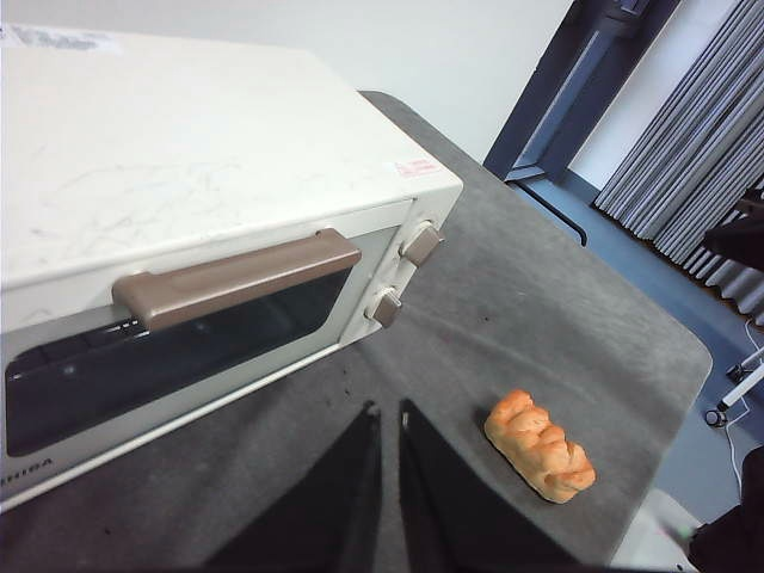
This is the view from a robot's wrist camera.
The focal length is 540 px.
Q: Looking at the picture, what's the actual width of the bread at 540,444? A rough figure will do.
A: The bread at 540,444: about 6 centimeters.
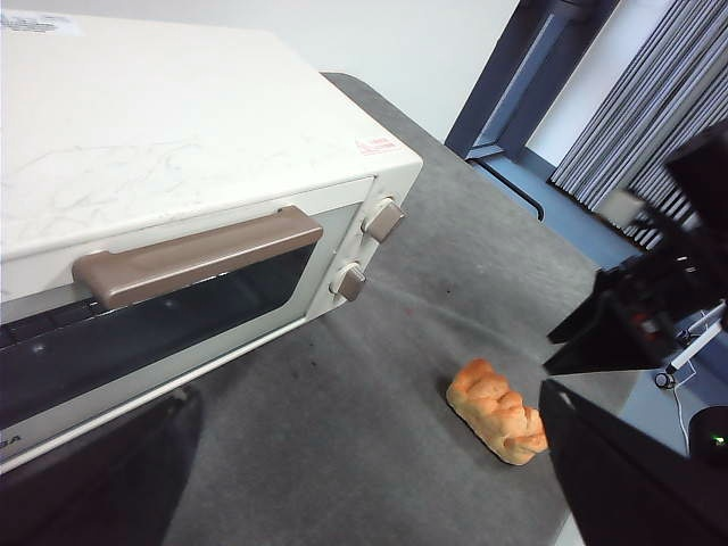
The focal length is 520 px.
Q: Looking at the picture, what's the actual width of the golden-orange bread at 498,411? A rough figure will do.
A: The golden-orange bread at 498,411: about 6 centimeters.
